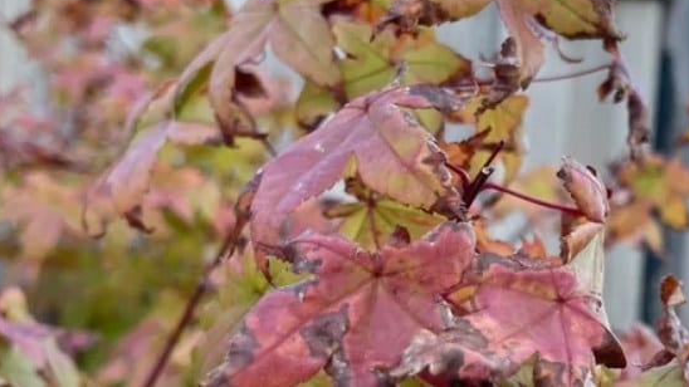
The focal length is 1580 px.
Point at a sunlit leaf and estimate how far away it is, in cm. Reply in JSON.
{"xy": [366, 152], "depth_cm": 38.3}
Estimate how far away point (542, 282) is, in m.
0.364
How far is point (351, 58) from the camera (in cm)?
44.6
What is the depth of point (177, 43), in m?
0.640
